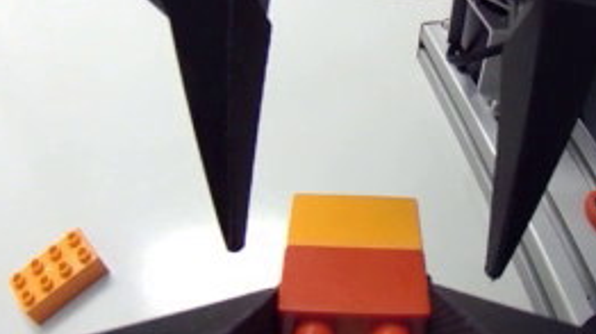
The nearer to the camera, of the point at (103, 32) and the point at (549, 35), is the point at (549, 35).
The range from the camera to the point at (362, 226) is 12 centimetres.
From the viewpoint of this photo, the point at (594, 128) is 127 centimetres away.
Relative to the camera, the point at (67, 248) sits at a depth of 31 centimetres.
